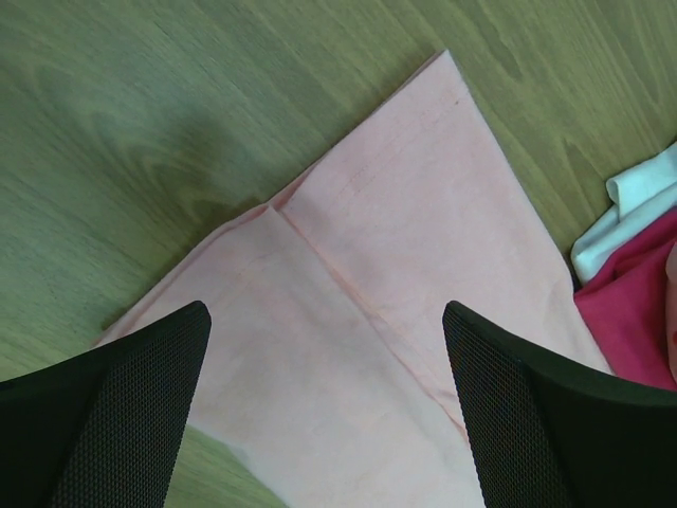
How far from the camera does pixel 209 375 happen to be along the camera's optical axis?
0.669 ft

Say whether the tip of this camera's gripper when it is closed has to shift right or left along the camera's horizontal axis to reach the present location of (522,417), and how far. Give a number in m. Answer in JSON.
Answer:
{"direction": "right", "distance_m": 0.044}

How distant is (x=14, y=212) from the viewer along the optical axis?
0.525 feet

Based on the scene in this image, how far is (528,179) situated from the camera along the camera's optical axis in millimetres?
245

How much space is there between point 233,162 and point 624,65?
0.792ft

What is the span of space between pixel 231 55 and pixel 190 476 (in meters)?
0.206

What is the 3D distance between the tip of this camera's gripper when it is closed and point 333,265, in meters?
0.065

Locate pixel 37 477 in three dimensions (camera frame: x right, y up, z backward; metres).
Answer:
(-0.050, -0.036, -0.067)

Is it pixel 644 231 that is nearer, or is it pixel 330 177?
pixel 330 177

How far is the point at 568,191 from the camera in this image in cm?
25.8

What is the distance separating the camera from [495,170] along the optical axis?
0.232 meters

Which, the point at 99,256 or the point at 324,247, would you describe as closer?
the point at 99,256

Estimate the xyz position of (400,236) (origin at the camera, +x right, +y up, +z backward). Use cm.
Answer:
(3.2, 1.2, -22.3)

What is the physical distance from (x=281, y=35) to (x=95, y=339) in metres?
0.156

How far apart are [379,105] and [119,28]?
0.114 m

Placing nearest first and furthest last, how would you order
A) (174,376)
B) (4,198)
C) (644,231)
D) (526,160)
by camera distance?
(174,376), (4,198), (526,160), (644,231)

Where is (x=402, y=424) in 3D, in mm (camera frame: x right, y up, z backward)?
(38, -103, -256)

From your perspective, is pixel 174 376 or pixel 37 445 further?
pixel 174 376

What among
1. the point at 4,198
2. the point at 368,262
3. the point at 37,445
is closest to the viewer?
the point at 37,445

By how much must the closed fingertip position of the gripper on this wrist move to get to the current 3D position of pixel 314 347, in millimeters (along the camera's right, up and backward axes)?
(-8, -28, -72)

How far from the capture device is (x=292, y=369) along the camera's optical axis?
21.9 cm

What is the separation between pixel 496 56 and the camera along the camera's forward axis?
0.713ft

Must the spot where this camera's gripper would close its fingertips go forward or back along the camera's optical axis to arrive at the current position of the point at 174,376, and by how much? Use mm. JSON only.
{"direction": "back", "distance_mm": 31}

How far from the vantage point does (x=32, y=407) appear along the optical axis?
0.214ft

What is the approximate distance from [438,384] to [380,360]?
0.048 meters

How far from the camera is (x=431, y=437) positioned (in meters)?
0.267

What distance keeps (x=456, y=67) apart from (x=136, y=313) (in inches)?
7.64
